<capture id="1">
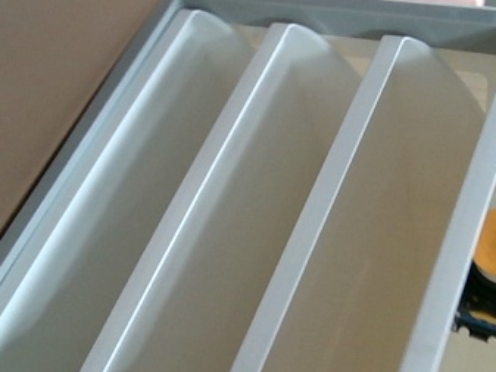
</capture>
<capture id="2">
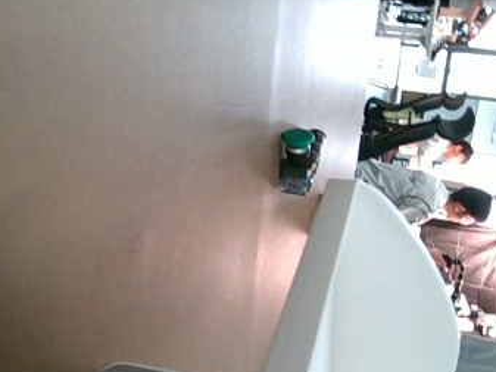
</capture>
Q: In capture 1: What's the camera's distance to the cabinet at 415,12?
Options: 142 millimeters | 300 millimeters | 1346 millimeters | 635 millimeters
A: 300 millimeters
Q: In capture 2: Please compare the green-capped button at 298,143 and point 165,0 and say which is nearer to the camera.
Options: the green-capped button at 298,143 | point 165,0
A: point 165,0
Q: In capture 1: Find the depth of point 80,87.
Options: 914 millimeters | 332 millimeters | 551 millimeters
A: 332 millimeters
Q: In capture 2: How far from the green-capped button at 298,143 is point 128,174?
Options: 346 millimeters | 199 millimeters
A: 346 millimeters
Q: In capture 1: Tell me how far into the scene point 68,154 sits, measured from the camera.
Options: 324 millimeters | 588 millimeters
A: 324 millimeters
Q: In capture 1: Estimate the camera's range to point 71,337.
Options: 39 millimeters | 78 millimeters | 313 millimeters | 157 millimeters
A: 313 millimeters
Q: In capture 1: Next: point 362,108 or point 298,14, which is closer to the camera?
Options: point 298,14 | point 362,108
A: point 362,108
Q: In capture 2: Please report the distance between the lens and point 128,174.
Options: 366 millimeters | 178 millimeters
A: 366 millimeters
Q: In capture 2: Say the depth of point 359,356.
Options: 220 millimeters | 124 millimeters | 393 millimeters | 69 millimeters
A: 220 millimeters
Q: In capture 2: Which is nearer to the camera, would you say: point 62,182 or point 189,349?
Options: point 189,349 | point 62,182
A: point 62,182
